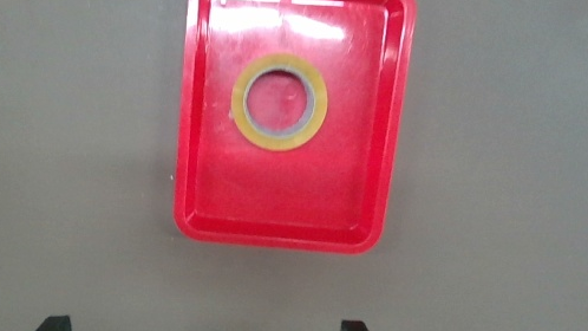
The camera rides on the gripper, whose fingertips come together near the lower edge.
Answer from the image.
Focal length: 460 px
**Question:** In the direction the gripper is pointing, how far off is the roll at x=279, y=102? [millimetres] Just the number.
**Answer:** 425

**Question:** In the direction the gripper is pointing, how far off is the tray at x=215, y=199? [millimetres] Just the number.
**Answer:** 435

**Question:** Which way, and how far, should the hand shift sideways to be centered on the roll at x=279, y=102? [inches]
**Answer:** right 2.5

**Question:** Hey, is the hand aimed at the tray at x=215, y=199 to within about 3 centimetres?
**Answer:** no

